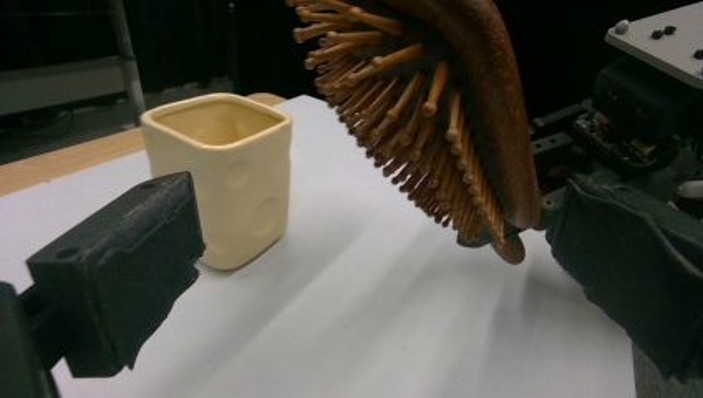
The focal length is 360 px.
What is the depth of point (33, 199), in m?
0.33
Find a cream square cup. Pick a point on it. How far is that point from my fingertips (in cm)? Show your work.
Where the fingertips would meet: at (383, 205), depth: about 11.2 cm
Cream square cup: at (216, 135), depth: about 29.9 cm
Ahead = object depth - fingertip depth = 29.9 - 11.2 = 18.7 cm
Right of the fingertips: about -12.2 cm
Down from the fingertips: about -5.5 cm
Total distance = sqrt(ahead^2 + right^2 + down^2) = sqrt(18.7^2 + (-12.2)^2 + (-5.5)^2) = 23.0 cm
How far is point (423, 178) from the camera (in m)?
0.14
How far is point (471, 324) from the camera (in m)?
0.27
